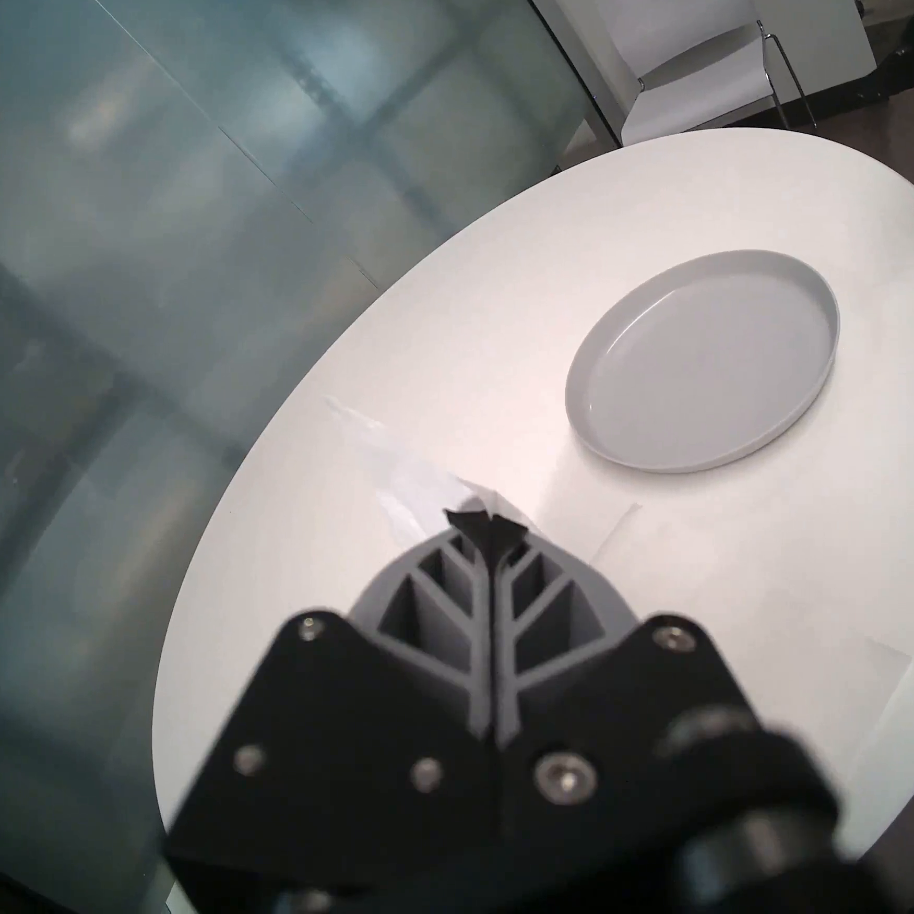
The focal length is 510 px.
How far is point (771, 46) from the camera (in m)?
1.52
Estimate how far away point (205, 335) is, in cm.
85.5
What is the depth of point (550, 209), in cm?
67.2
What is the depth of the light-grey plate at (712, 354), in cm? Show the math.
Real size ≈ 18.1 cm
Edges: (580, 438), (829, 288)
Size in pixels = sqrt((829 - 580)^2 + (438 - 288)^2) = 291 px
Distance from the camera = focal length * real size / size in pixels = 510 * 18.1 / 291 = 31.7 cm
